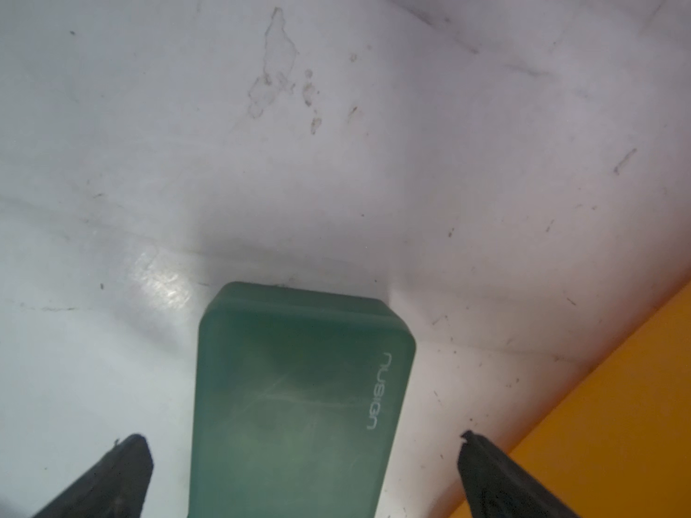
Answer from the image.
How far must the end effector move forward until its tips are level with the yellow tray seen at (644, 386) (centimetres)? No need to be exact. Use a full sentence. Moving straight along its axis, the tool tip reaches the level of the yellow tray seen at (644, 386) after 2 cm.
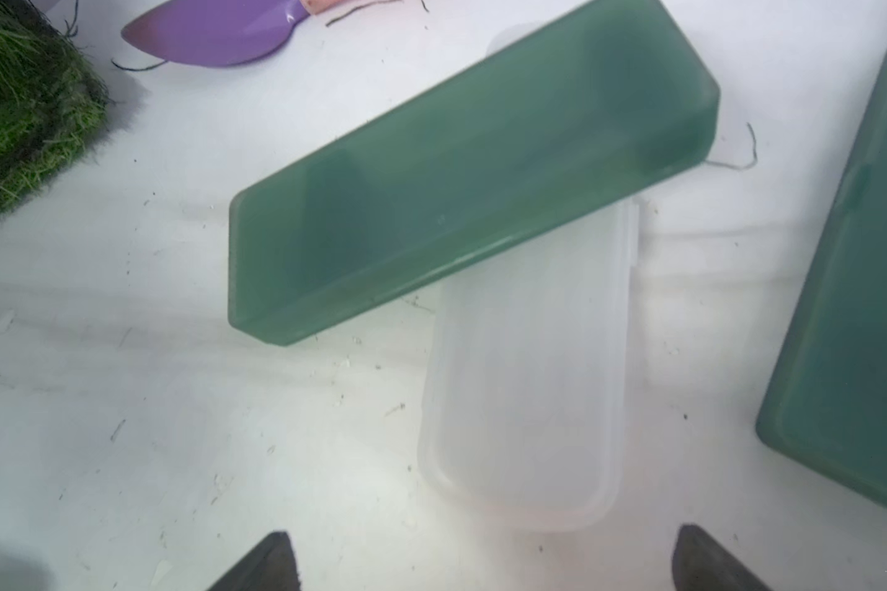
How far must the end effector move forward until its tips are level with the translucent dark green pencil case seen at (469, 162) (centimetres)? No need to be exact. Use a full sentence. Moving straight along its axis, the tool tip reaches the level of the translucent dark green pencil case seen at (469, 162) after 10 cm.
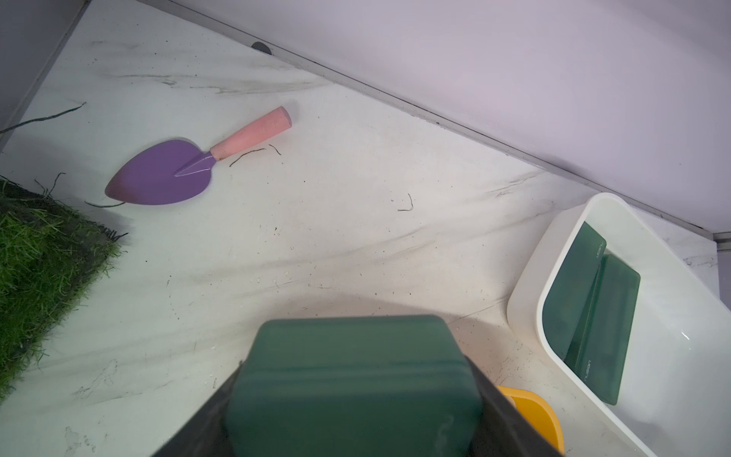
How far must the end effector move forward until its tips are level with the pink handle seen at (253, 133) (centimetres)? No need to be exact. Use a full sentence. Moving straight along its axis, the tool tip reaches the level of the pink handle seen at (253, 133) after 26 cm.
